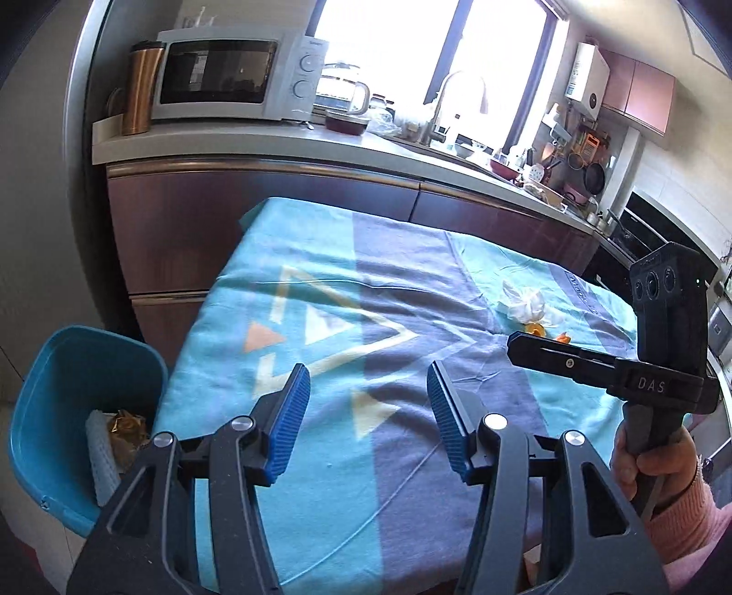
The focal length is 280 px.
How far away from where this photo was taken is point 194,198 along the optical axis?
17.96 inches

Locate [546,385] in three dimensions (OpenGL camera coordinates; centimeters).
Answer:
(19.0, -9.4, -24.6)

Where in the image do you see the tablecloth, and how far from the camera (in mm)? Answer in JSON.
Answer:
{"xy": [411, 329], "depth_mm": 258}

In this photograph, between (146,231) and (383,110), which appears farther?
(383,110)

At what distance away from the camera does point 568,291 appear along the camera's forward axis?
0.477m

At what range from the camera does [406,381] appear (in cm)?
20.5

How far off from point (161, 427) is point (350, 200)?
22.77 inches

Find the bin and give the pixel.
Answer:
[32, 412]

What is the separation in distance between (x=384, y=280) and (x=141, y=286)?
1.954 ft

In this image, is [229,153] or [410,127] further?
[410,127]

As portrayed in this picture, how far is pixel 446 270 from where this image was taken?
0.372 metres

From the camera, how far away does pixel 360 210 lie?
0.637m

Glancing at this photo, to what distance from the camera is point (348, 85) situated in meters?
0.774

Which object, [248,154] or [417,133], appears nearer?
[248,154]

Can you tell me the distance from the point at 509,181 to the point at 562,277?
821 millimetres

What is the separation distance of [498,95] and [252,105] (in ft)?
4.932

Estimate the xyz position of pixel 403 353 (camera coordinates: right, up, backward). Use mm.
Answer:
(29, -47, -229)

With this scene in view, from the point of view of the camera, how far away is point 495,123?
54.22 inches

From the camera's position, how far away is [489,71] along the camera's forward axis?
1114 millimetres
